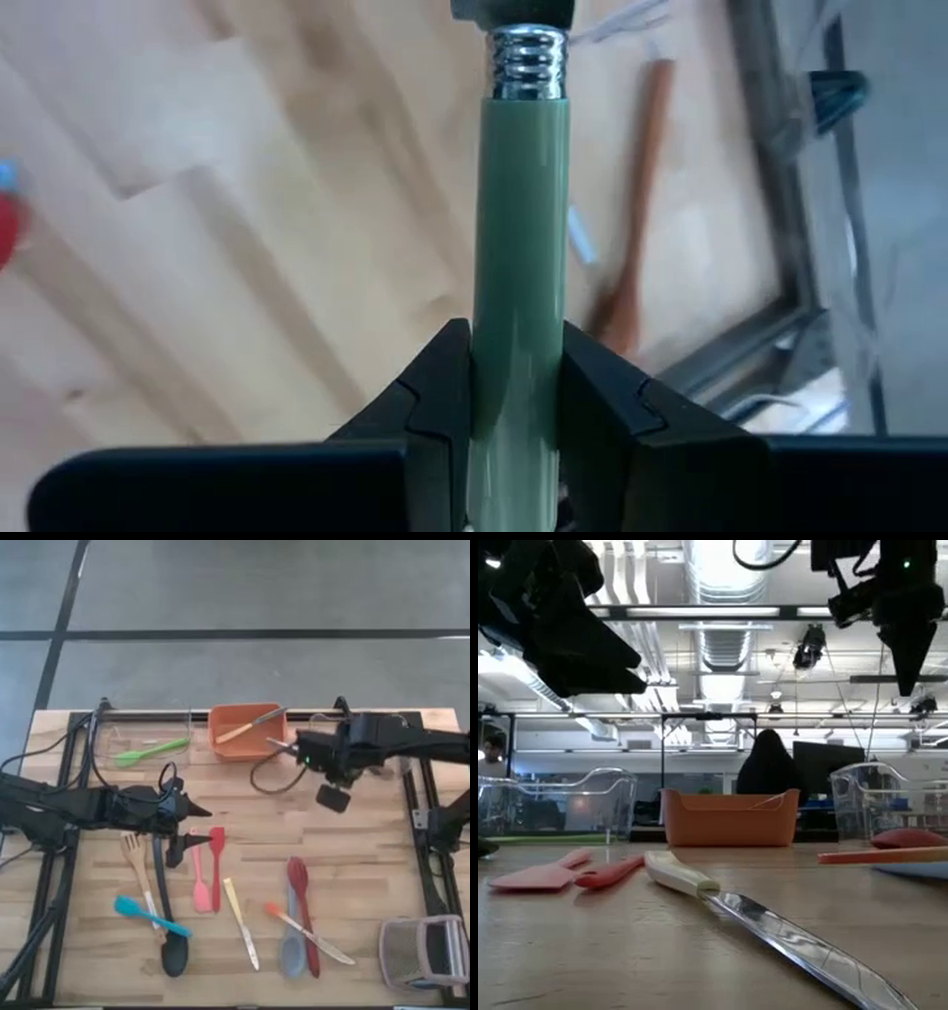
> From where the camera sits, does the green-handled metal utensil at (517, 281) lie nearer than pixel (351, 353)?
yes
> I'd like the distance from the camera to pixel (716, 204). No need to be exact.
The camera is separated from pixel (716, 204) by 0.34 metres.
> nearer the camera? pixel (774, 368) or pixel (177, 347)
Comparing how far pixel (774, 368) and pixel (177, 347) are from the camera, the nearer is pixel (177, 347).
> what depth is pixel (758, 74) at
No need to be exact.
Pixel (758, 74) appears at a camera distance of 0.31 metres.
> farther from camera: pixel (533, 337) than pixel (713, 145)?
no
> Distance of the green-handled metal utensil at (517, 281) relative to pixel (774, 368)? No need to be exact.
The actual distance between pixel (774, 368) and the green-handled metal utensil at (517, 281) is close to 0.38 metres.
